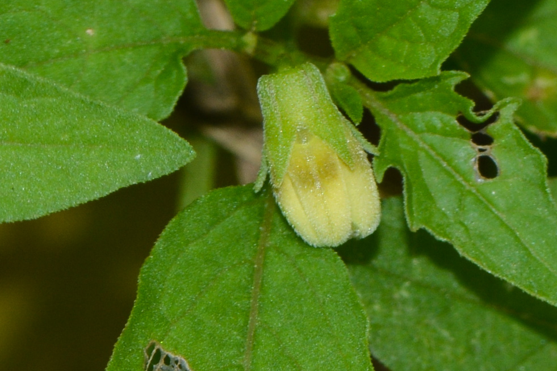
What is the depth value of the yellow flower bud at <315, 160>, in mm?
I'd estimate 102 millimetres.
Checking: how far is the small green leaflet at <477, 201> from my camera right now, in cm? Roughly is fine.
Roughly 10 centimetres.
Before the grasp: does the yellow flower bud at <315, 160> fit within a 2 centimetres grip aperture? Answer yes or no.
yes
